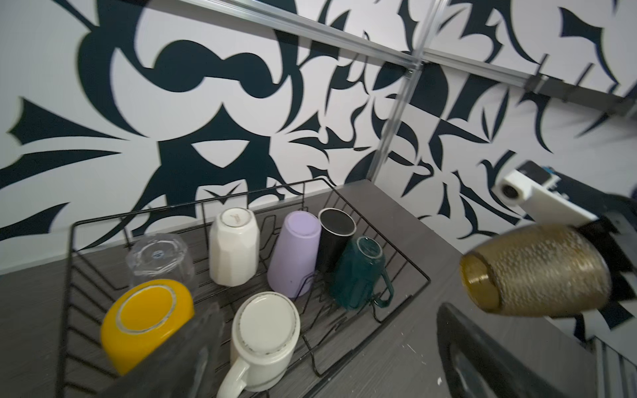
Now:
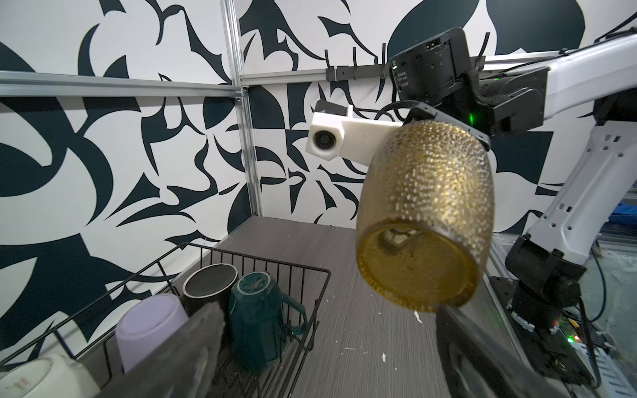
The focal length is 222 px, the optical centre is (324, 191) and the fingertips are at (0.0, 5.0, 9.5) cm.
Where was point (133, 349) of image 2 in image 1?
[288, 240]
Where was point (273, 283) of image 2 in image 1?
[382, 258]
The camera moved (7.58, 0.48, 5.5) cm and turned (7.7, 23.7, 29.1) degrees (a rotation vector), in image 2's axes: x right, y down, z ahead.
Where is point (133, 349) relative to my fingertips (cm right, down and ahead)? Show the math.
In image 1: (288, 240)
Lens distortion: small
Corrected for the turn = (288, 240) rotated by (-7.7, -23.7, -29.1) degrees = (226, 321)
Shift in x = 226 - 133 = 93 px
Pixels from centre = 226 - 324 = -98 px
Depth = (focal length × move right - pixels from centre × move ahead) / shift = (222 × 7.58 - (-98) × 5.5) / 93 = (1682.76 - (-539)) / 93 = 2221.76 / 93 = 23.9 cm
Right of the camera ≈ -20.7 cm
Down from the camera ≈ 15.9 cm
Offset = (right, down, depth) - fingertips = (-20.7, 15.9, 23.9) - (0.0, 5.0, 9.5) = (-20.7, 10.9, 14.4) cm
Is that point where the fingertips would close? no
